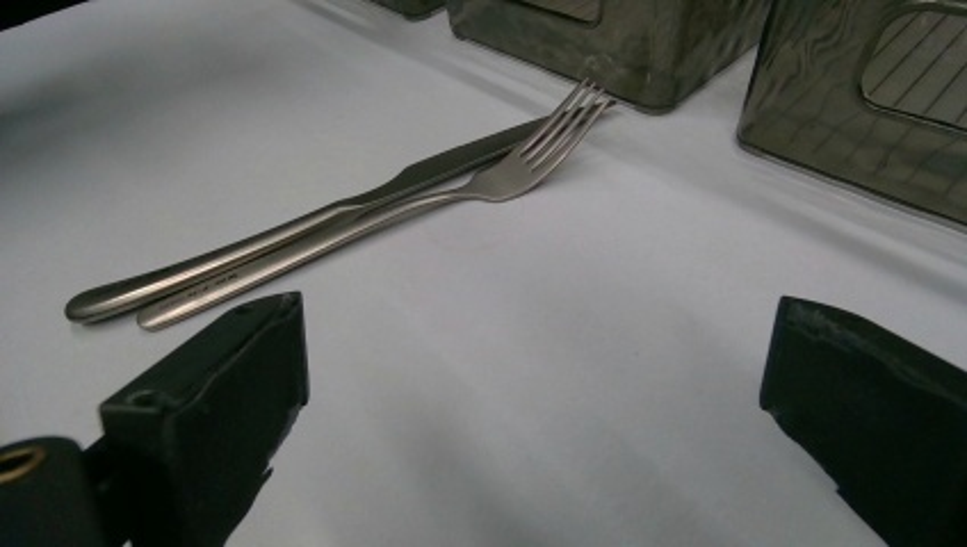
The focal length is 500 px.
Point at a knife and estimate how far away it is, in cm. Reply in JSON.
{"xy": [119, 297], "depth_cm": 18.3}
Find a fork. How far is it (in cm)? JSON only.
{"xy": [512, 176], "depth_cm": 19.8}
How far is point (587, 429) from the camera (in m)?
0.134
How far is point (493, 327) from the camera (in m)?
0.160
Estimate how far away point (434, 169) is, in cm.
20.8
